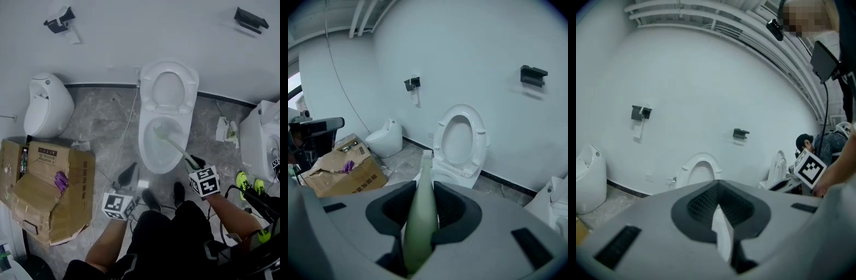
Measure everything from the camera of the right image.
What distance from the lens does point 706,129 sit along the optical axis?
903mm

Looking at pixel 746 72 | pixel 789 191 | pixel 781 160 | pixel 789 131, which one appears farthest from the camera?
pixel 789 131

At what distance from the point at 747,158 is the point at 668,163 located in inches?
39.31

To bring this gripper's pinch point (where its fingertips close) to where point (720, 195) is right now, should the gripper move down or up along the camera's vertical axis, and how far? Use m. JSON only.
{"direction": "down", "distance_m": 0.019}

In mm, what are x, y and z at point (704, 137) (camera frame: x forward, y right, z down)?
(905, -124, -33)

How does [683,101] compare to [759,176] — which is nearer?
[683,101]

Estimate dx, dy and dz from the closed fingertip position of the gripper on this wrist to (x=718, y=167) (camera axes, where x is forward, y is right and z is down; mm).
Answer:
(523, 10, 165)

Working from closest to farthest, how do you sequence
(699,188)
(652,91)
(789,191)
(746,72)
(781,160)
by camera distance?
(699,188), (789,191), (652,91), (781,160), (746,72)

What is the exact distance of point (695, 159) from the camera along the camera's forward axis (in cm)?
58.3

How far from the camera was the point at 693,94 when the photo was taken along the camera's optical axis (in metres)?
0.826

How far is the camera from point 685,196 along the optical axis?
2.64 inches

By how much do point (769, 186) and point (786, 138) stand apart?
1107mm

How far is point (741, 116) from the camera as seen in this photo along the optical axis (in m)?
1.007

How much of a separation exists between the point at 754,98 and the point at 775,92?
594 millimetres

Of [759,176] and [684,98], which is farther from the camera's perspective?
[759,176]

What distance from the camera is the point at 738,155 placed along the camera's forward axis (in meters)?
1.045

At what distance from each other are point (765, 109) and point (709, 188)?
1.391 metres

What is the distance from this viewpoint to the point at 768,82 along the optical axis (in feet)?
3.645

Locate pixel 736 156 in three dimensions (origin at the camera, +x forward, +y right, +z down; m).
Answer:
(1.038, 0.265, 0.217)

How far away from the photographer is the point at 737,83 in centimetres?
94.8

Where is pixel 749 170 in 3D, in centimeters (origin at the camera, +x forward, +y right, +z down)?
(111.9, 49.1, 44.0)

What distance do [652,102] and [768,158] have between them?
1.785m

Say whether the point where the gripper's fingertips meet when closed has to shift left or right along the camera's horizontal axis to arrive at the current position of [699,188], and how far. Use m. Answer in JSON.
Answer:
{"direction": "left", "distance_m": 0.031}

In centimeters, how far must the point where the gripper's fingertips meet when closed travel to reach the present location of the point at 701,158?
50.8

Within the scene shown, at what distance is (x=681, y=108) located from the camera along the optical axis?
2.652 feet

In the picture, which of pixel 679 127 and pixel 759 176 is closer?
pixel 679 127

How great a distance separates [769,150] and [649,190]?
1.806 metres
